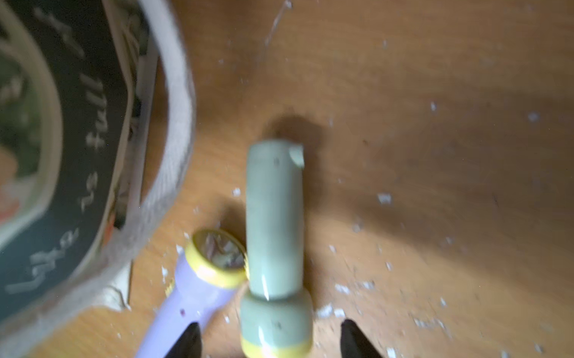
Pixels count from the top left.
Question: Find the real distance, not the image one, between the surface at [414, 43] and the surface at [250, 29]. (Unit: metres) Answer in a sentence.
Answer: Measured in 3D, the distance from the surface at [414, 43] to the surface at [250, 29] is 0.107 metres.

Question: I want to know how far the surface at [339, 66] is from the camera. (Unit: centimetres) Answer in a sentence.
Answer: Seen from the camera, the surface at [339, 66] lies at a depth of 17.3 centimetres.

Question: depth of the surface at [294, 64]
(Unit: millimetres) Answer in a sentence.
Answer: The depth of the surface at [294, 64] is 180 millimetres.

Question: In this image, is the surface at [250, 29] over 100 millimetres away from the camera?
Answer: yep

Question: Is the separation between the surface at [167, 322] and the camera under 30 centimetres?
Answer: yep

